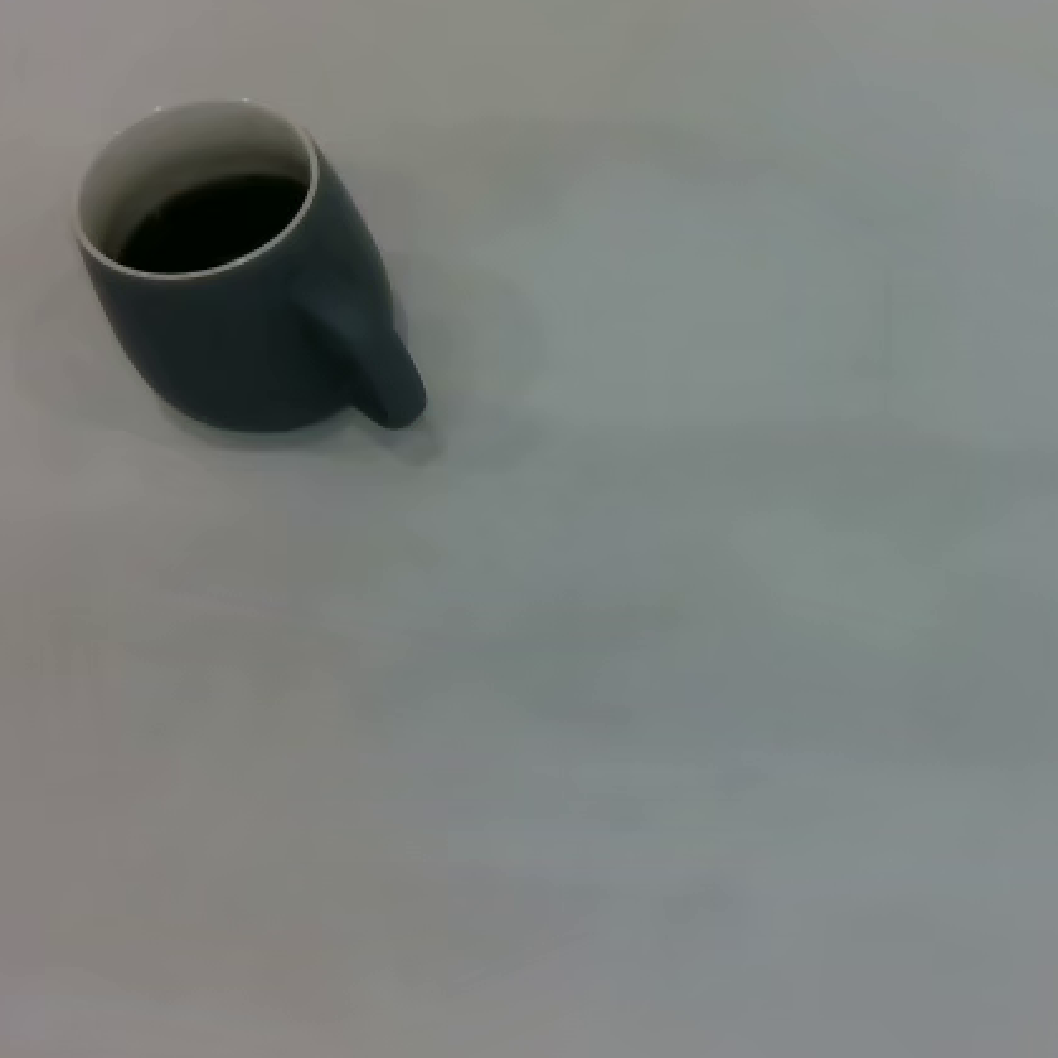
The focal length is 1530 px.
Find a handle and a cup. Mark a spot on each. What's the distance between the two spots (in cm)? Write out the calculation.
Handle: pixel (358, 336), depth: about 54.0 cm
Cup: pixel (263, 348), depth: about 54.2 cm
Difference in the image plane: about 3.4 cm
Depth difference = 54.2 - 54.0 = 0.2 cm
Distance = sqrt(difference in the image plane^2 + depth difference^2) = sqrt(3.4^2 + 0.2^2) = 3.4 cm
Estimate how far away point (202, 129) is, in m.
0.56
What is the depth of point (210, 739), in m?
0.52
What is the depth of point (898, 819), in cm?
50.7
